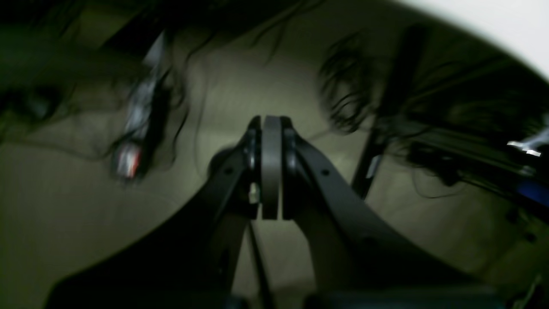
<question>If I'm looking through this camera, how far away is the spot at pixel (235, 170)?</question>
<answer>8 cm</answer>
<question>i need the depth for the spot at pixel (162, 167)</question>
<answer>70 cm</answer>
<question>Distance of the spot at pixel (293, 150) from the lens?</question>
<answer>9 cm</answer>
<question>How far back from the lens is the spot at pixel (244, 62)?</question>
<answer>67 cm</answer>
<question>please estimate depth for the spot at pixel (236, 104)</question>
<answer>71 cm</answer>
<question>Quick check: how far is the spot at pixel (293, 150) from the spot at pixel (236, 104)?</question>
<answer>64 cm</answer>
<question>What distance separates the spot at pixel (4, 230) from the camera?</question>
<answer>64 cm</answer>
